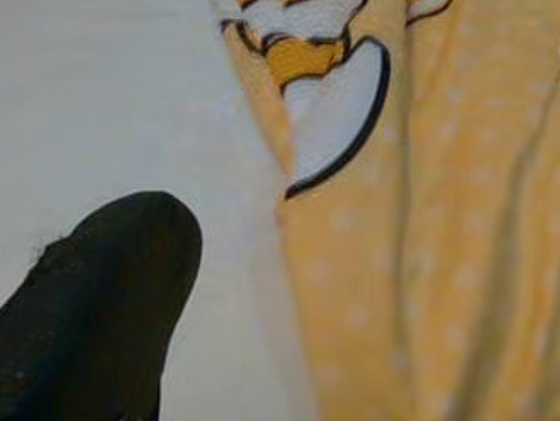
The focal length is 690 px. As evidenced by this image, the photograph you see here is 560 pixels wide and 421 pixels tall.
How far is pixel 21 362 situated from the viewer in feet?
0.213

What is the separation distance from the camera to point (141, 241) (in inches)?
3.39

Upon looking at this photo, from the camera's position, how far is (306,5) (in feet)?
1.602

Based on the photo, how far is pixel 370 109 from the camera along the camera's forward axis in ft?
1.100

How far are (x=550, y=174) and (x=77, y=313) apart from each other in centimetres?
28.8

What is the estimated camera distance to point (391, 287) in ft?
0.981

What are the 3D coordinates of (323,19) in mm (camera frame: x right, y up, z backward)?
(30, 129, -464)

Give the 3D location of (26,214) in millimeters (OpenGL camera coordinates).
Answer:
(-138, -2, -398)

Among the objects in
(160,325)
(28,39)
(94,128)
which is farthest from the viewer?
(28,39)

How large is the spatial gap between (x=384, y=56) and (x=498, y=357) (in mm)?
165

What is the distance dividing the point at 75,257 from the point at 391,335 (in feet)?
0.744

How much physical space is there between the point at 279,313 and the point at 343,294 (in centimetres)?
4.3

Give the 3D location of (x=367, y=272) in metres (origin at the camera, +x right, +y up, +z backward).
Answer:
(0.039, -0.028, -0.304)

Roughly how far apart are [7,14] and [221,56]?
0.691 feet

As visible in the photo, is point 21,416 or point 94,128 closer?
point 21,416

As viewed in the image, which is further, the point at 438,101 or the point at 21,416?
the point at 438,101

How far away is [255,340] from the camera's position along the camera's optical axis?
32.7 centimetres

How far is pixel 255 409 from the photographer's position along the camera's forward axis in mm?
315

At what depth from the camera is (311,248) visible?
315 millimetres

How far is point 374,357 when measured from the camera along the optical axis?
0.948 ft

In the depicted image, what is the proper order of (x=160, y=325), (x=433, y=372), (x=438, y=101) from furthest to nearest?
(x=438, y=101) → (x=433, y=372) → (x=160, y=325)

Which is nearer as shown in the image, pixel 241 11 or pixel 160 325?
pixel 160 325

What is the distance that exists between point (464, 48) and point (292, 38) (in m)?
0.118
